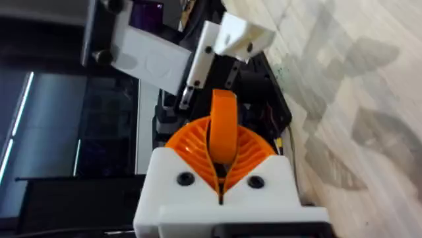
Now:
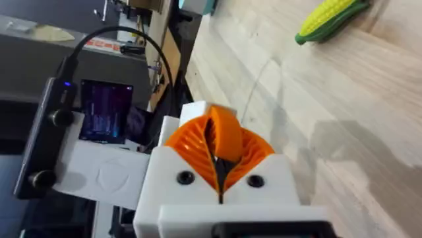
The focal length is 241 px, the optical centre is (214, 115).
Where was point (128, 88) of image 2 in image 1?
[158, 6]
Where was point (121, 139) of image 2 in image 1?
hidden
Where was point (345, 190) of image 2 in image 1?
[368, 63]
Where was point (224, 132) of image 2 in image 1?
moved
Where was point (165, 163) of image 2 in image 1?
on the gripper
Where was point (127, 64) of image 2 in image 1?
out of view
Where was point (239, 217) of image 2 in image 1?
on the gripper
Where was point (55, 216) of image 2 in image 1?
[103, 130]
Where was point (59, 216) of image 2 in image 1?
[106, 130]
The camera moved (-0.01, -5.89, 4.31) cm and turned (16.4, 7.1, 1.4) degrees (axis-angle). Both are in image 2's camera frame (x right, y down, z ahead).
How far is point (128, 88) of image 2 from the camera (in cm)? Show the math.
In image 1: (158, 6)
Lens distortion: small
With the camera's turn undone = (158, 6) rotated by (-16.4, -7.1, -1.4) degrees = (130, 81)
Parallax in y = 81 - 88 = -7 px, too small to triangulate
Depth by eye ≈ 188.1 cm
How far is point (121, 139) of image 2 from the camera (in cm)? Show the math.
In image 1: hidden, so can't triangulate
Depth by eye ≈ 208.6 cm
